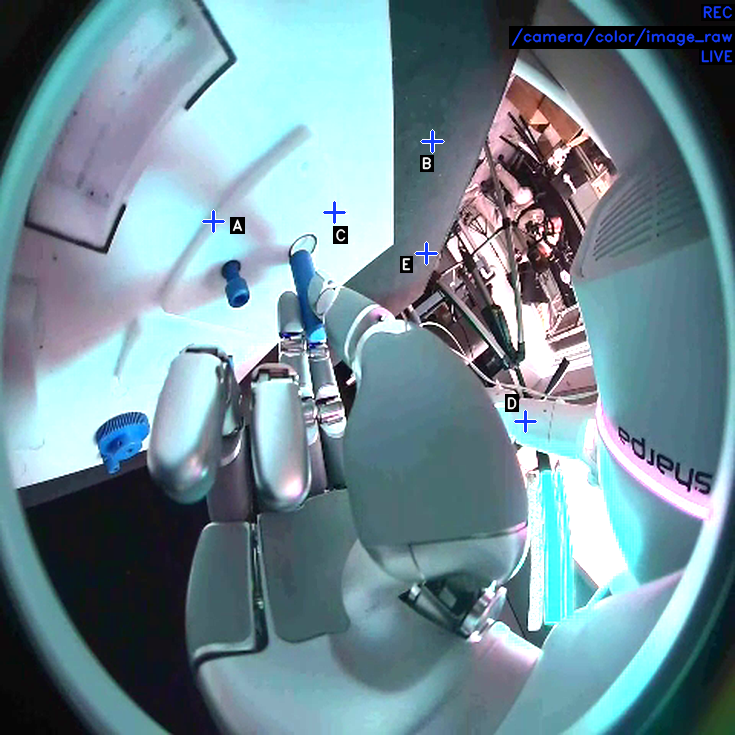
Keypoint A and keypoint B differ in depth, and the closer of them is keypoint A.
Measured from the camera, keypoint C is 12.6 centimetres away.
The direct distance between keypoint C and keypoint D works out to 49.8 centimetres.
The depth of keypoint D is 37.4 centimetres.
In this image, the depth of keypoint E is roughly 33.8 centimetres.
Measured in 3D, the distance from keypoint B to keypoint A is 15.9 centimetres.
